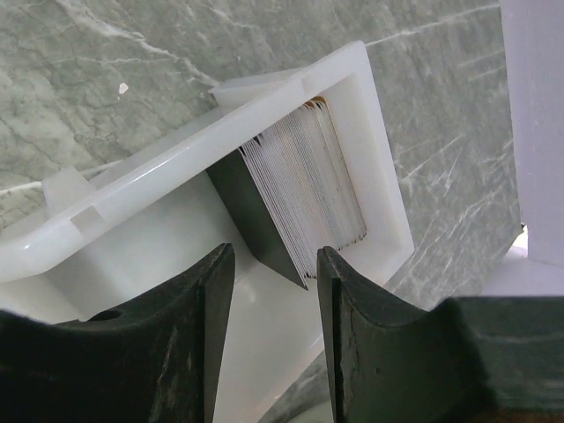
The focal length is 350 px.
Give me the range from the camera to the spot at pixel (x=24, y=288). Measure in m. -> 0.156 m
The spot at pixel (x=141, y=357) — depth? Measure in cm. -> 6.3 cm
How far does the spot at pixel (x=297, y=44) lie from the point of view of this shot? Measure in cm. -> 21.5 cm
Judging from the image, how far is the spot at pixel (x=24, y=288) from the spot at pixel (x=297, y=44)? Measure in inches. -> 7.7 in
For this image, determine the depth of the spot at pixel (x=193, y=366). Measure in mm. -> 97 mm
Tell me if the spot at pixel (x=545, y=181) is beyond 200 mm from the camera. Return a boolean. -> true
